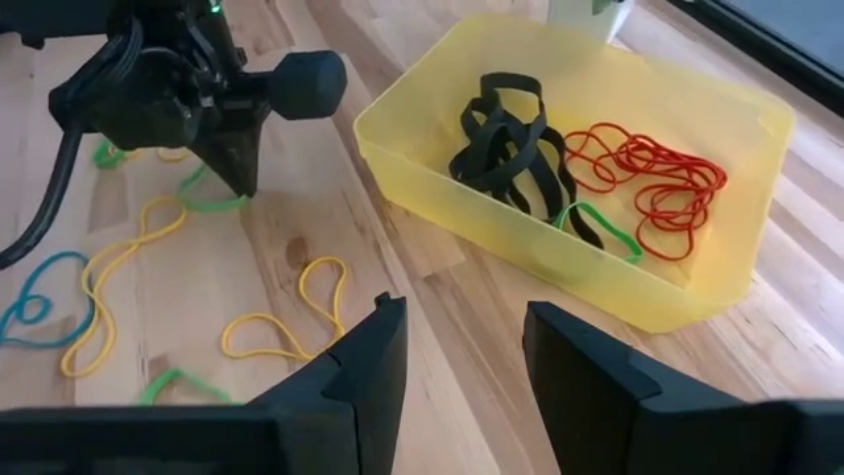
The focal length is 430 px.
For the yellow translucent bin, is its width over 20 inches?
Options: No | Yes
No

